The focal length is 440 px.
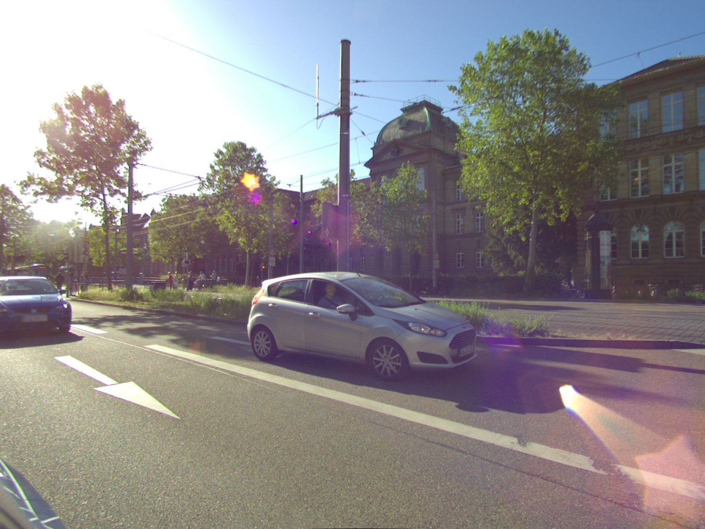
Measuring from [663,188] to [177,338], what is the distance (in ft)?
119

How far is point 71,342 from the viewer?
1006cm

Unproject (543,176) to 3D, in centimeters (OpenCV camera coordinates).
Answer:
(1367, -606, 3101)

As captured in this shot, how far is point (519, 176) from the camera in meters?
28.3

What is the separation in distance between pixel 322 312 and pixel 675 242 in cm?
3523

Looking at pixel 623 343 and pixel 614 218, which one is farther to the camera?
pixel 614 218

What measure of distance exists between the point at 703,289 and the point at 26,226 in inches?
2831

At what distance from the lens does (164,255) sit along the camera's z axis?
72.8 metres

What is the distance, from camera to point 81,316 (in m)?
16.8

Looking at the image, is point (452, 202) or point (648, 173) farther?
point (452, 202)

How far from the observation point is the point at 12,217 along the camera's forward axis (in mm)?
56997

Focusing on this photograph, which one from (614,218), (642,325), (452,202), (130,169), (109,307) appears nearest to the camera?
(642,325)

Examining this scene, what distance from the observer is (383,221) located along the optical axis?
3448 centimetres

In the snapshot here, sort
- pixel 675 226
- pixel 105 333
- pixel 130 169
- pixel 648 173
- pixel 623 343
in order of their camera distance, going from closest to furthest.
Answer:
pixel 623 343, pixel 105 333, pixel 130 169, pixel 675 226, pixel 648 173

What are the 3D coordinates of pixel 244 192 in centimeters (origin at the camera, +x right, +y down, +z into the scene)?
(-892, -578, 3650)

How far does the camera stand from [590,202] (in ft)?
118

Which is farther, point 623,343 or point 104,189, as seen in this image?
point 104,189

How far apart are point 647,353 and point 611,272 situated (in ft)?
69.1

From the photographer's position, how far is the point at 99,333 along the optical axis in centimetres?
1177

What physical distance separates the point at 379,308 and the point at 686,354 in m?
5.29

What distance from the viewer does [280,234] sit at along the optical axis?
46.0 metres

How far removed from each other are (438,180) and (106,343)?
188 feet

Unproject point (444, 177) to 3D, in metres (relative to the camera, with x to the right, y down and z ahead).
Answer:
(13.33, -12.21, 63.09)
